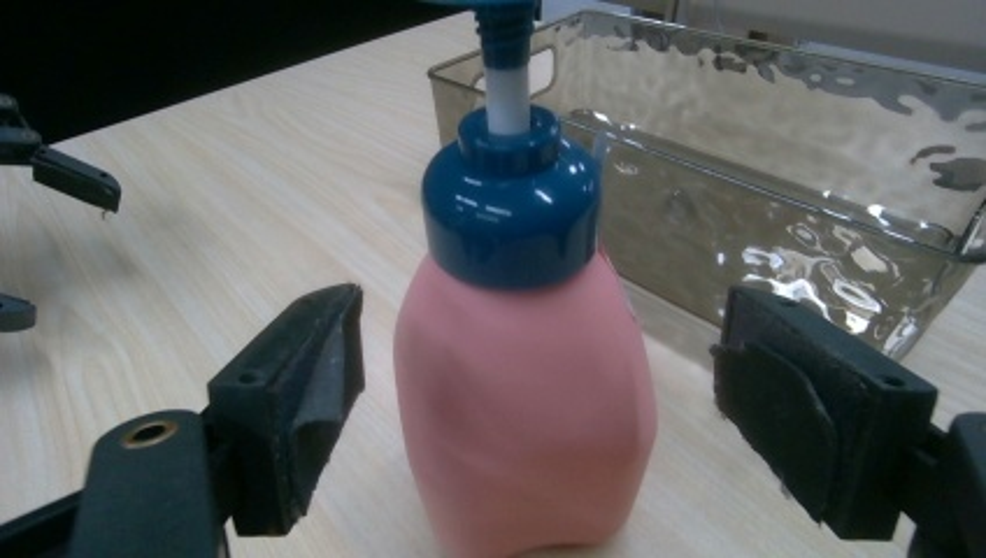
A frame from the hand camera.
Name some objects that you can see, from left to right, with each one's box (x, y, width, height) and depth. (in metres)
- pink pump bottle: [395, 0, 261, 558]; 0.109 m
- clear plastic bin: [428, 12, 558, 346]; 0.302 m

